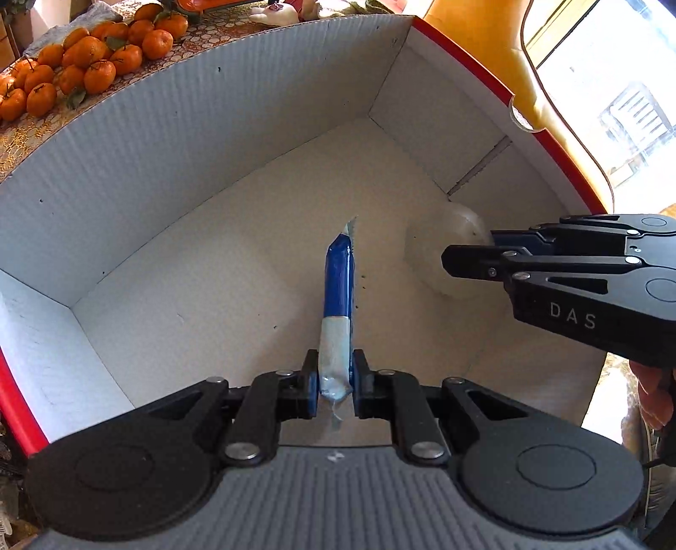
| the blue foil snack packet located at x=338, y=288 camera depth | 14.4 centimetres |
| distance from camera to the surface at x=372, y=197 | 22.4 centimetres |
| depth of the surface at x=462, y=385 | 8.6 centimetres |
